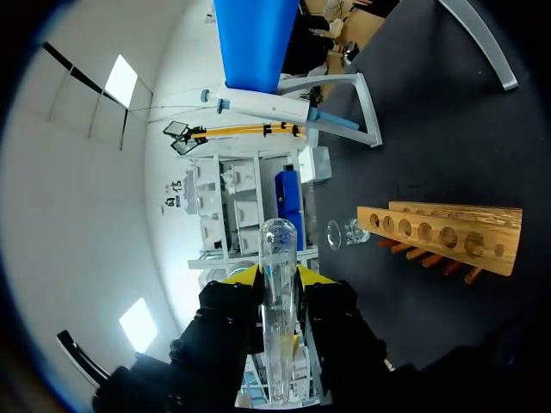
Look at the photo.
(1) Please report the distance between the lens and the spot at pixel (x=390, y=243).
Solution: Approximately 22cm.
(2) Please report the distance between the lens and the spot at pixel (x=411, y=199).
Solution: Approximately 23cm.
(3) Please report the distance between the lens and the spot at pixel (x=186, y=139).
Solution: Approximately 153cm.
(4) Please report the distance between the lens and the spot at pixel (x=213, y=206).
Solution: Approximately 182cm.
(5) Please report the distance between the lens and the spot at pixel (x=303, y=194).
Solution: Approximately 221cm.
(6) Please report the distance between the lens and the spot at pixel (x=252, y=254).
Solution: Approximately 191cm.
